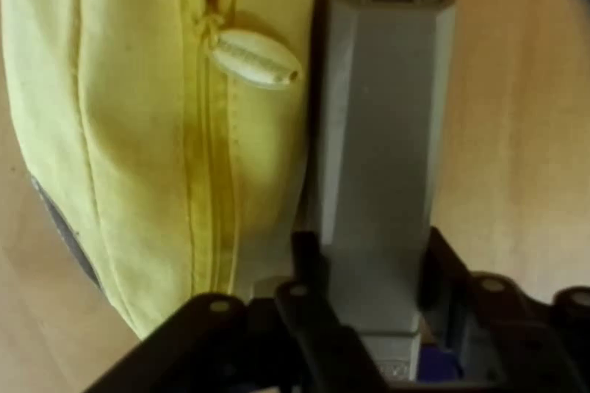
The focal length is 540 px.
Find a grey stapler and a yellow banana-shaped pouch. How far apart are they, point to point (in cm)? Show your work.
Grey stapler: at (385, 150), depth: about 13.8 cm
Yellow banana-shaped pouch: at (141, 120), depth: about 13.4 cm
Offset in the image plane: about 6.2 cm
Depth offset = 13.8 - 13.4 = 0.4 cm
Distance = sqrt(offset in the image plane^2 + depth offset^2) = sqrt(6.2^2 + 0.4^2) = 6.2 cm
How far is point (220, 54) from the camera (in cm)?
12.6
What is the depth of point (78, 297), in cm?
23.6
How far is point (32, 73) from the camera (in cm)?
14.0
